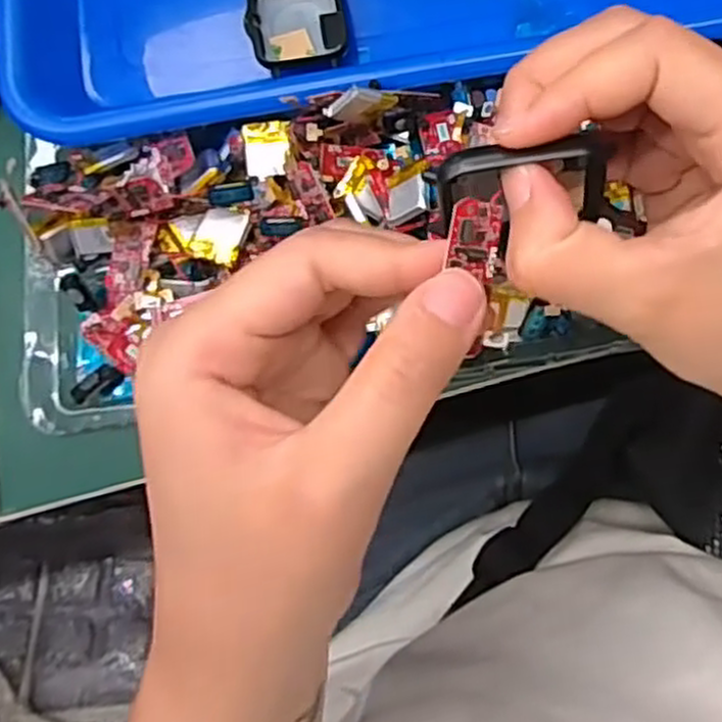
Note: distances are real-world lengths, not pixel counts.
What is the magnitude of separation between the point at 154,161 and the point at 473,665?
236 millimetres

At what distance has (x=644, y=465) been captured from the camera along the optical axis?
408 mm

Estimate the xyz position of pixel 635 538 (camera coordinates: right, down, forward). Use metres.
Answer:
(0.139, 0.084, 0.398)

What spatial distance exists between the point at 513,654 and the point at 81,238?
234 mm

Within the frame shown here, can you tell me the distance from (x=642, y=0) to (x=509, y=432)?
305 millimetres

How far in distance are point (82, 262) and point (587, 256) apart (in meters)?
0.209

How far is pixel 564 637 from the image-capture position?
336 mm

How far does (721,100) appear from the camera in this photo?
15.1 centimetres

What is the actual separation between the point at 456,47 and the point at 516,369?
0.127 meters

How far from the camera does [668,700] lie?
11.04 inches

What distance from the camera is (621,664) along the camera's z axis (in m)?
0.305

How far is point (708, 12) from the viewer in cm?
26.3

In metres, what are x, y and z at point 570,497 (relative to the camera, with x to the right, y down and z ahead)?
(0.111, 0.066, 0.416)

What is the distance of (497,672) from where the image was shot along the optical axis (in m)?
0.336

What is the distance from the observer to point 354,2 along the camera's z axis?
28.7 centimetres

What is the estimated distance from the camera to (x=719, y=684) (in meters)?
0.272

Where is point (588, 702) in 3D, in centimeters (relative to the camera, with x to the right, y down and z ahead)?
(8.3, 11.2, 29.6)
